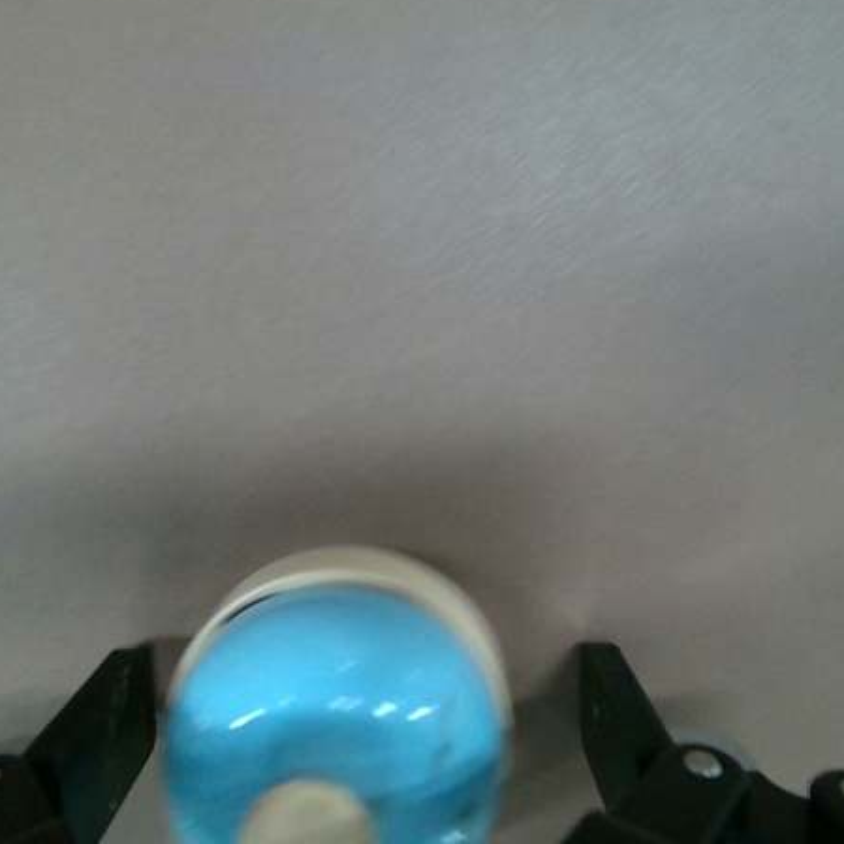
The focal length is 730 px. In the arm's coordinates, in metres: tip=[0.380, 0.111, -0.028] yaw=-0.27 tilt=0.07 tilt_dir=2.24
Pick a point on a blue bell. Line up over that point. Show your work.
Blue bell: at (337, 720)
Going straight down, the gripper lands at: (366, 660)
Offset right in the picture ~ 0.003 m
Offset up in the picture ~ 0.015 m (measured parallel to the ground, though from here the point appears below the landing spot)
Picture right, in the arm's axes = (cos(yaw), sin(yaw)) = (cos(-0.27), sin(-0.27)) = (0.964, -0.267)
Picture up, in the arm's axes = (-sin(yaw), cos(yaw)) = (0.267, 0.964)
Move = offset right * picture right + offset up * picture up = 0.003 * (0.964, -0.267) + 0.015 * (0.267, 0.964) = (0.007, 0.014) m
Target = tip + move = (0.380, 0.111) + (0.007, 0.014) = (0.387, 0.125) m
Length of the move = sqrt(0.007**2 + 0.014**2) = 0.016 m
Lined up before the move (within 0.02 m)? 0.016 < 0.02, so yes
